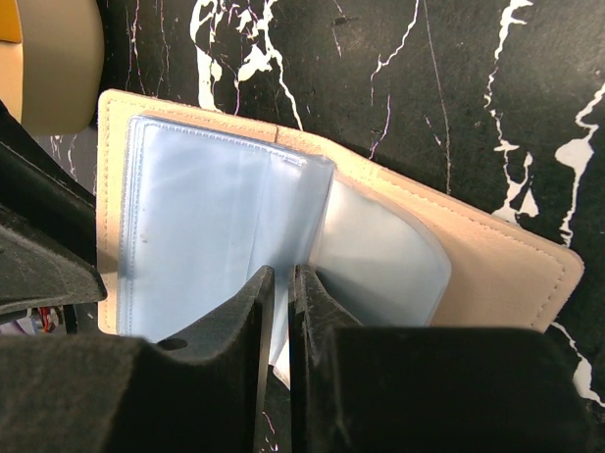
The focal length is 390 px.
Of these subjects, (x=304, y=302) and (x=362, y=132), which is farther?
(x=362, y=132)

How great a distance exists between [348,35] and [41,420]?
0.124m

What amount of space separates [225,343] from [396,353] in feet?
0.154

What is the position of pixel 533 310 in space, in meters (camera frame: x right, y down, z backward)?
(0.060, 0.022, -0.100)

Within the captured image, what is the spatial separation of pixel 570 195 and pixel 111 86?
0.235 metres

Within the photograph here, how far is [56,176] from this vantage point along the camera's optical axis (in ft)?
0.488

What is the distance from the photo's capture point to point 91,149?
0.858ft

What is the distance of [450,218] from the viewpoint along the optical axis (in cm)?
10.9

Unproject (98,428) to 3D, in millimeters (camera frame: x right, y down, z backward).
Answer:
(-15, 15, -28)

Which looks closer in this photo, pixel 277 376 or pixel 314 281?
pixel 314 281

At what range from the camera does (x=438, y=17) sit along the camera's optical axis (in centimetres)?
10.3

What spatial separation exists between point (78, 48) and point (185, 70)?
0.234ft

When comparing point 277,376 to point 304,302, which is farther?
point 277,376

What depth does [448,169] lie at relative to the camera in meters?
0.109

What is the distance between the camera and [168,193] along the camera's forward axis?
143 mm

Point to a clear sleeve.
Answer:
[215, 216]

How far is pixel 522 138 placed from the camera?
96mm

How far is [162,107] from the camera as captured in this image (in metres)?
0.141
